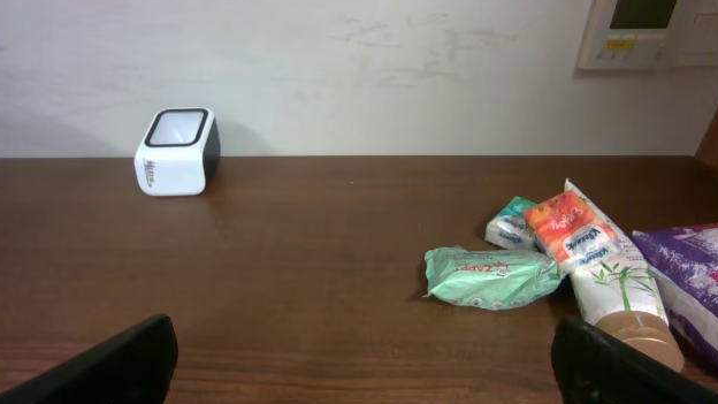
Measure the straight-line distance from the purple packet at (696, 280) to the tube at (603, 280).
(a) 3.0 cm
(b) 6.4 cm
(b) 6.4 cm
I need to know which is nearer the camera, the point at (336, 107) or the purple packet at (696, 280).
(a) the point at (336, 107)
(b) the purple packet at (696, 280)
(b) the purple packet at (696, 280)
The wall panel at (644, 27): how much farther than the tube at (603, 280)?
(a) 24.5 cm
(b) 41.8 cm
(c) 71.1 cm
(a) 24.5 cm
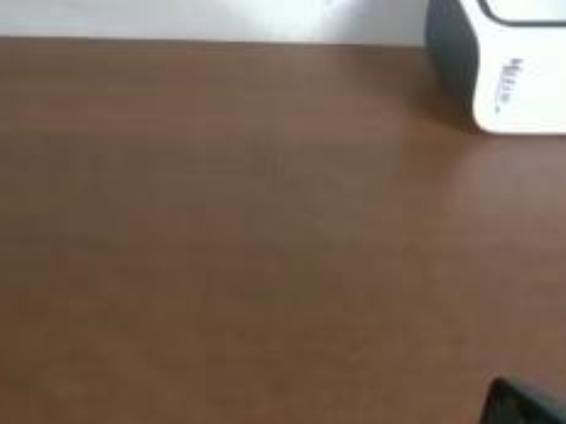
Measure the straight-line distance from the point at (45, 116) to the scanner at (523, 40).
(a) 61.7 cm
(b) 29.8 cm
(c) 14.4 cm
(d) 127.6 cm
(b) 29.8 cm
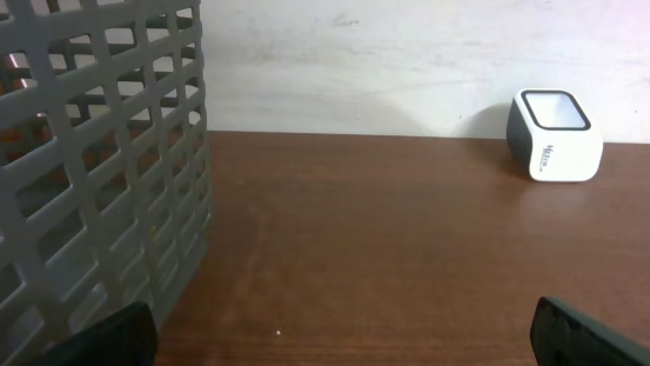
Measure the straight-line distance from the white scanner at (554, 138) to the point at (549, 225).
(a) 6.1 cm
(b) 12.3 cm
(b) 12.3 cm
